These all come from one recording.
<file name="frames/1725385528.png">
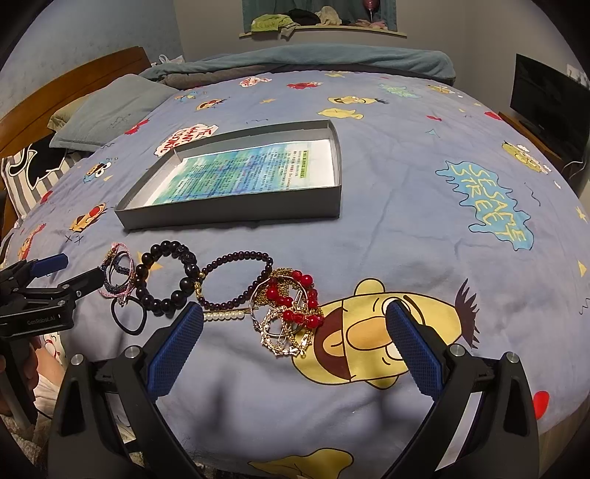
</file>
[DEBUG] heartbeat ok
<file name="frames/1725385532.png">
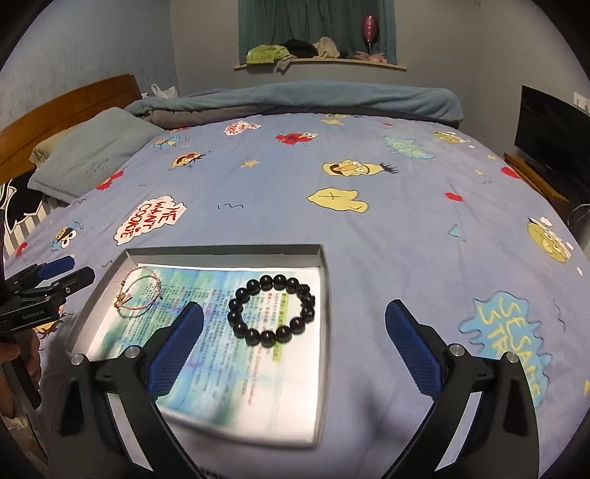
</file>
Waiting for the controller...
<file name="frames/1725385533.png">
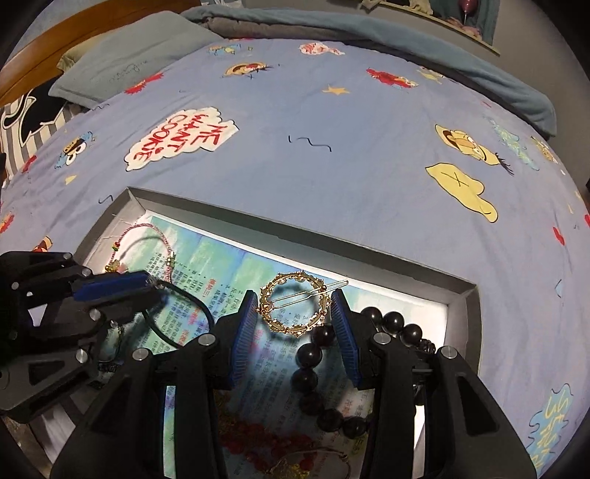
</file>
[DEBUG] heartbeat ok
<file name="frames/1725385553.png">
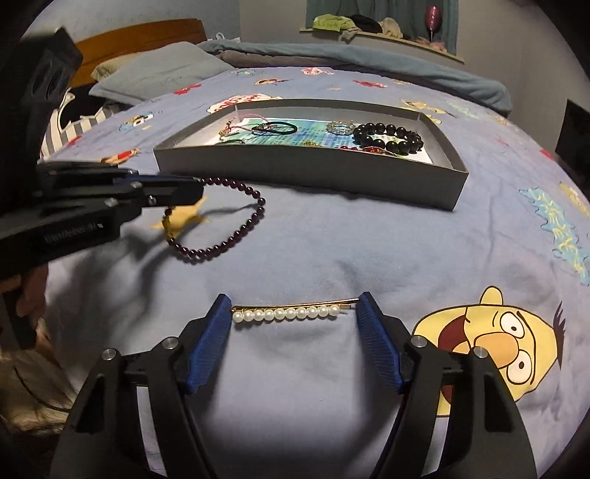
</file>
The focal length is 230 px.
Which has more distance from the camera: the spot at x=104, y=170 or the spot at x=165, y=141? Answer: spot at x=165, y=141
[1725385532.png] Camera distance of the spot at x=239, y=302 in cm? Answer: 22.3
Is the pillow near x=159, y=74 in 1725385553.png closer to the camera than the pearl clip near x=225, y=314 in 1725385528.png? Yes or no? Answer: no
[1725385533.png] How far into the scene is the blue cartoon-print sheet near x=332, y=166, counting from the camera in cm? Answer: 21.0
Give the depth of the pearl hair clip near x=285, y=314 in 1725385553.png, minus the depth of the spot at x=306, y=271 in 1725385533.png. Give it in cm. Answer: -4.1
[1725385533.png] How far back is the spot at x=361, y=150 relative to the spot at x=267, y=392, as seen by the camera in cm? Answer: 11.5
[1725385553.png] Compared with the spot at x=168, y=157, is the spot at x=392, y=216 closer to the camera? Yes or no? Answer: yes
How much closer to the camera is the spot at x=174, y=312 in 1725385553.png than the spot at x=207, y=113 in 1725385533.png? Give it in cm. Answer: 16.6
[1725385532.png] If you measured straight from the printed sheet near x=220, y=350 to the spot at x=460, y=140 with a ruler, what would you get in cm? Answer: 94.0
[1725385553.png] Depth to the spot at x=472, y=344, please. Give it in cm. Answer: 8.5
